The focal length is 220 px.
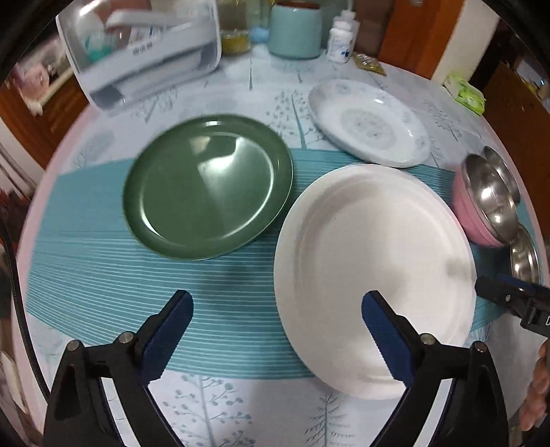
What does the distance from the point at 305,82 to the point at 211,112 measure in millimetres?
167

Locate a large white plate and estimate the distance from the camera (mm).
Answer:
(375, 272), 176 mm

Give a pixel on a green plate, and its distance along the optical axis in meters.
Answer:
(205, 188), 0.202 meters

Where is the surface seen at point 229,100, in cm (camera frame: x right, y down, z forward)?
(-6.6, -17.9, 27.3)

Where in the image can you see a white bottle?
[341, 40]

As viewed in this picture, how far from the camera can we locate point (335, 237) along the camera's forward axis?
7.46 inches

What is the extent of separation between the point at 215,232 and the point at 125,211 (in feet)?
0.314

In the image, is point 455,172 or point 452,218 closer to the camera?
point 452,218

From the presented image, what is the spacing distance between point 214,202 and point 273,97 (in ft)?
0.620

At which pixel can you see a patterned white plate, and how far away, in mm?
(367, 124), 262 mm

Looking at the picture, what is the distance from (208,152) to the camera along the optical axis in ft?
0.714

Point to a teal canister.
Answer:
[294,26]

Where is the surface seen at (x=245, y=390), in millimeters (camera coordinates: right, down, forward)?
(-23, 130, 131)

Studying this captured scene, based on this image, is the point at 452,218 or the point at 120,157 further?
the point at 120,157

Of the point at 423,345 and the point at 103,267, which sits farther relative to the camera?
the point at 103,267

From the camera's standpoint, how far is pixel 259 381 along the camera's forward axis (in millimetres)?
136

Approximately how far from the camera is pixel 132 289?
160 millimetres

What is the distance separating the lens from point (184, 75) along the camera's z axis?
0.288m

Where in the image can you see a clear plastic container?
(142, 47)

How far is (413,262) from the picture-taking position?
0.181 metres

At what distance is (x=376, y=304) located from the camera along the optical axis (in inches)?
3.55

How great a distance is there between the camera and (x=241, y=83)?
0.295 metres

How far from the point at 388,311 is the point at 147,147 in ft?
0.858
